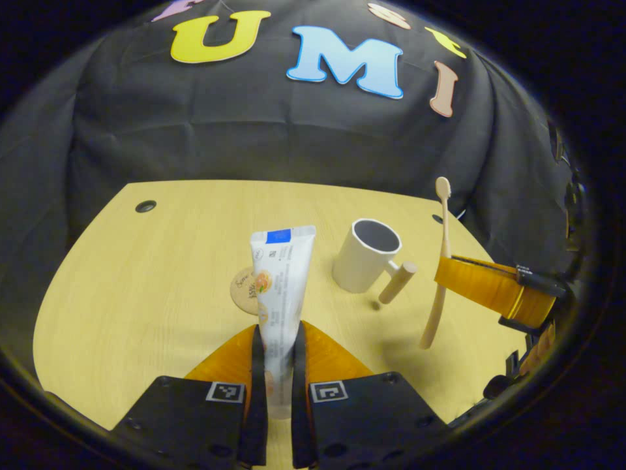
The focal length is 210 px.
Q: What depth does the camera see the spot at (209, 254) at?
A. 51 centimeters
B. 33 centimeters
A: B.
Q: What depth would a depth sensor at the camera report for the spot at (126, 182)?
A. 65 centimeters
B. 110 centimeters
C. 320 centimeters
D. 188 centimeters
A: A.
Q: Check which of the spot at (344, 292) and the spot at (227, 93) is farther from the camera.
A. the spot at (344, 292)
B. the spot at (227, 93)
A: B.
Q: How far is the spot at (209, 254) to the spot at (126, 182)?
A. 117 centimeters
B. 80 centimeters
A: B.
